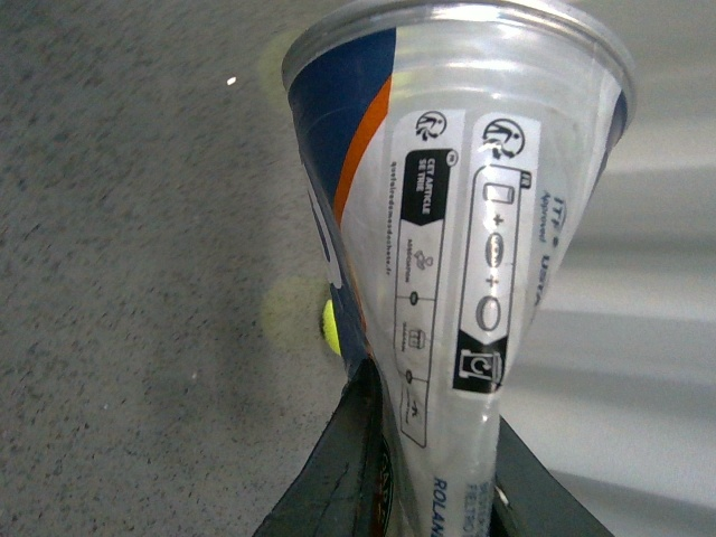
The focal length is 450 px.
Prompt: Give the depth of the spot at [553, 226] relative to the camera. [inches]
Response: 2.6in

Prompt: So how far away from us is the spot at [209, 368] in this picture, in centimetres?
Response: 26.3cm

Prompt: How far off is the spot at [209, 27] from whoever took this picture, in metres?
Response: 0.257m

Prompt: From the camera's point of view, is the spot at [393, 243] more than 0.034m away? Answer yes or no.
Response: Yes

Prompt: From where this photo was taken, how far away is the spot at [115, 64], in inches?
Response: 8.2in

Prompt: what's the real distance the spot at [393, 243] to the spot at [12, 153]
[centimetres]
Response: 18.2cm

